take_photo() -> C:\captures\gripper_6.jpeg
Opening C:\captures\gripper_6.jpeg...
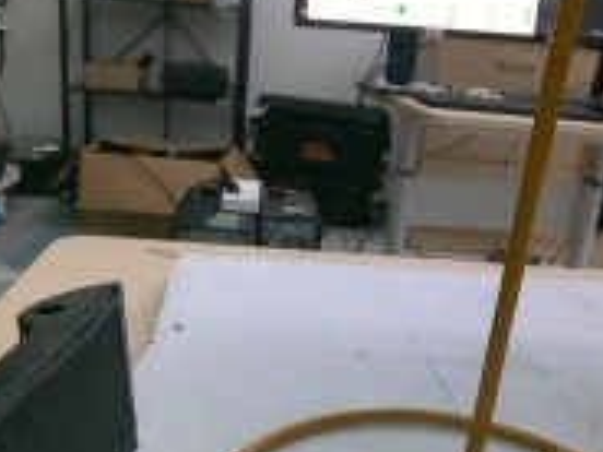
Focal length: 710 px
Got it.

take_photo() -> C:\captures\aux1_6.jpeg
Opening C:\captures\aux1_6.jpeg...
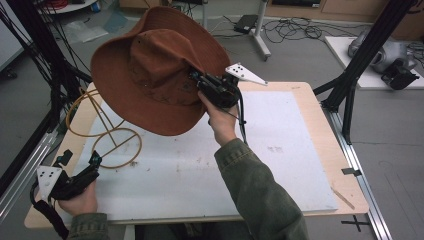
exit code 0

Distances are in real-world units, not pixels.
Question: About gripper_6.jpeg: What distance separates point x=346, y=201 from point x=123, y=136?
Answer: Approx. 3.8 feet

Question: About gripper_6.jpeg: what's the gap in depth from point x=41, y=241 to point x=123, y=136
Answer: Approx. 2.4 feet

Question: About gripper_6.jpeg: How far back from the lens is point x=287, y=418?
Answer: Approx. 0.9 feet

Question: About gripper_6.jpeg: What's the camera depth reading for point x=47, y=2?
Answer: Approx. 10.5 feet

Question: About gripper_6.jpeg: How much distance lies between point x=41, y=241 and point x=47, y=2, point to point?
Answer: Approx. 3.9 feet

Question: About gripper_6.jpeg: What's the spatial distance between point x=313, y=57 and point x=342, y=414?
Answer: Approx. 10.5 feet

